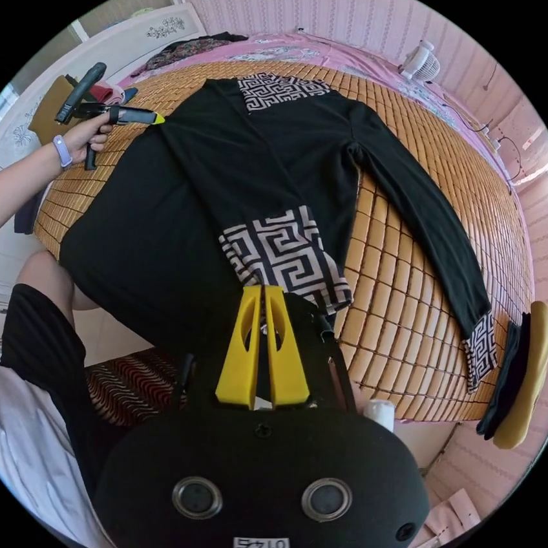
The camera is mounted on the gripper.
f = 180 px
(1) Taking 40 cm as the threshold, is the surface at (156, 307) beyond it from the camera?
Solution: no
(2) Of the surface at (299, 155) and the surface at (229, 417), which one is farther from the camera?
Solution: surface at (299, 155)
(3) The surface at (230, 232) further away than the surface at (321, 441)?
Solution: yes
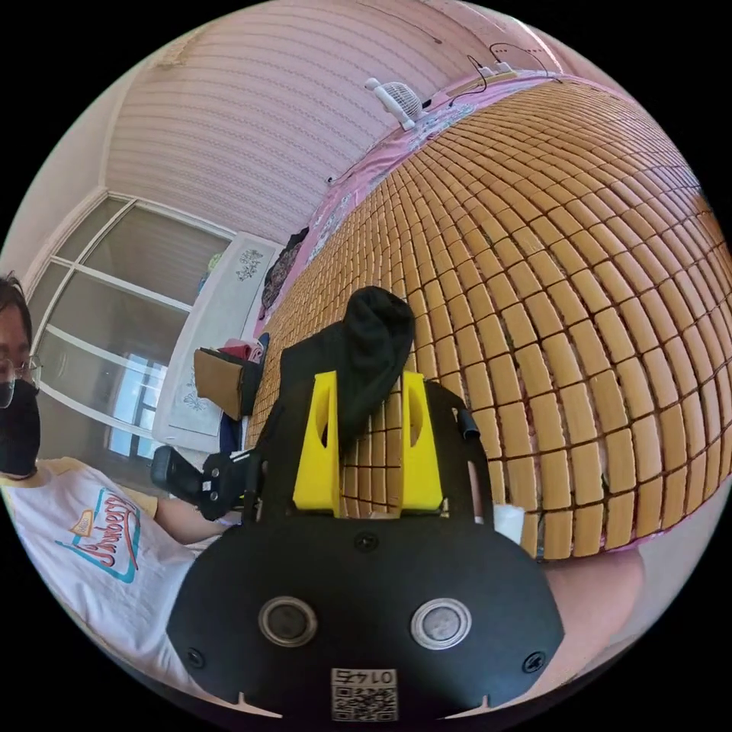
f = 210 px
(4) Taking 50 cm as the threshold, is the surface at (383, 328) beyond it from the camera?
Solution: no
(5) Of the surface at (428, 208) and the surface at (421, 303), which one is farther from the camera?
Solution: surface at (428, 208)
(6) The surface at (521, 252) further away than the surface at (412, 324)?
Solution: no
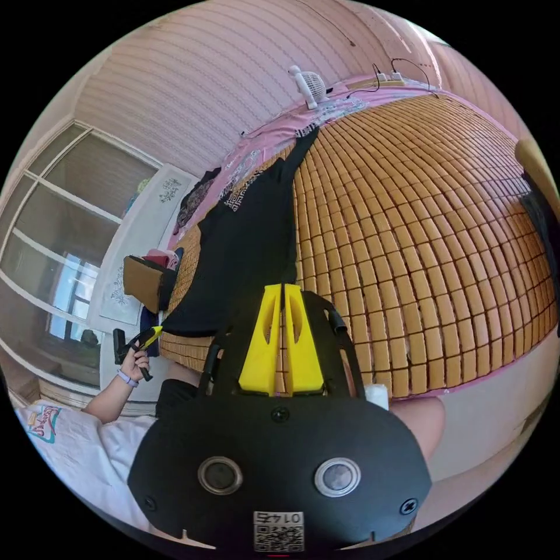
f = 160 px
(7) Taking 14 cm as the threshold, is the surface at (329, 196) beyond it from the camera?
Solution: yes
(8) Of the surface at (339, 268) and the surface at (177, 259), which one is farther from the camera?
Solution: surface at (177, 259)
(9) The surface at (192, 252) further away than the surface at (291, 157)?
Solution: yes
